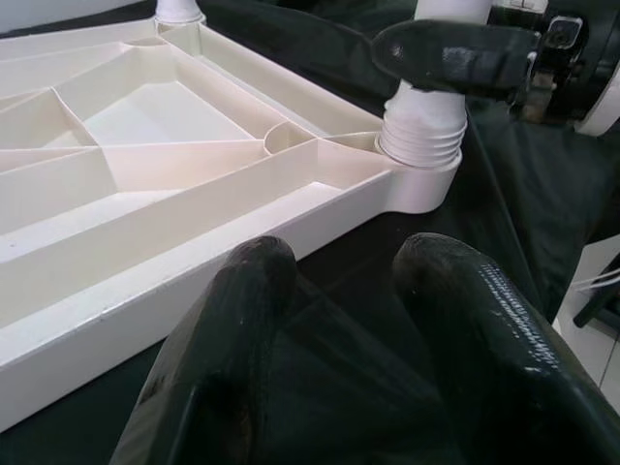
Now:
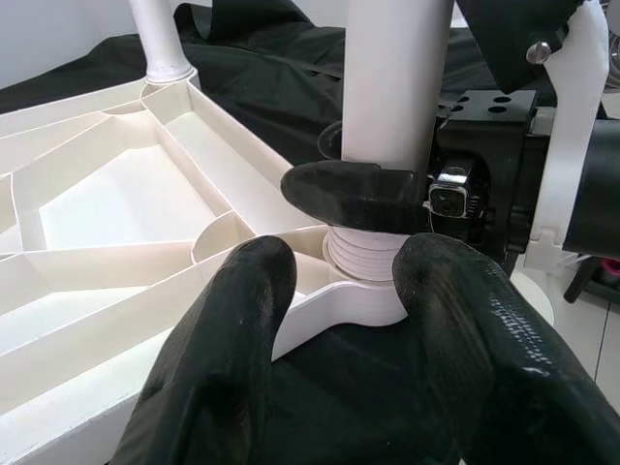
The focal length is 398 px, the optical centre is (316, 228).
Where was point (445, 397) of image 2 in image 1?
on the gripper
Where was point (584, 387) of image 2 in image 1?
on the gripper
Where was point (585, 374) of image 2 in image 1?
on the gripper
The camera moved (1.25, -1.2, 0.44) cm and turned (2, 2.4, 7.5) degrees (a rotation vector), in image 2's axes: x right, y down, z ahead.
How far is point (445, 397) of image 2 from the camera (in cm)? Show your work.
Same point in image 1: it moves with the camera, so can't triangulate
Estimated depth ≈ 6.7 cm
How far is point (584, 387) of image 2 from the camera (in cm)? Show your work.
Same point in image 1: it moves with the camera, so can't triangulate
Estimated depth ≈ 5.3 cm
